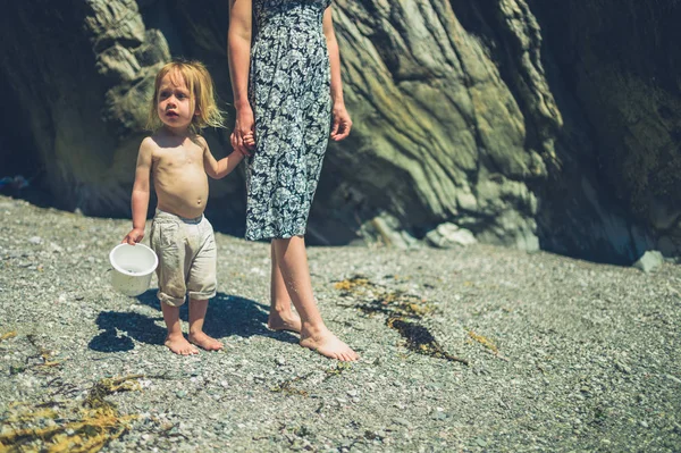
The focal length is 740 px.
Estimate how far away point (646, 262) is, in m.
5.832
